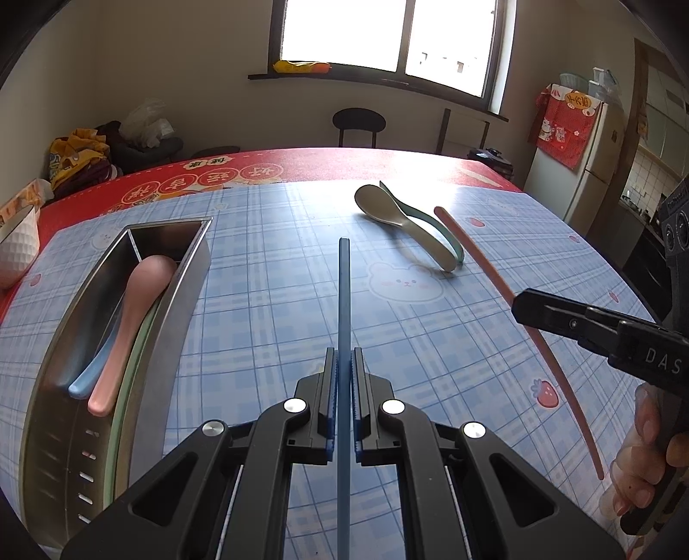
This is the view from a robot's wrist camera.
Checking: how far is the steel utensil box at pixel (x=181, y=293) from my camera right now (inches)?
5.8
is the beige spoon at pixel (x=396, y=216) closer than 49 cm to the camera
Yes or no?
Yes
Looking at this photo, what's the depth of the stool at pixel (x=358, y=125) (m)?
1.060
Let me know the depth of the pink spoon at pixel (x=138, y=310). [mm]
150
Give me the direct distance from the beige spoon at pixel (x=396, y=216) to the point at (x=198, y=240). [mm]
197
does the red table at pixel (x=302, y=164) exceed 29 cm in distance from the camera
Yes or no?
Yes
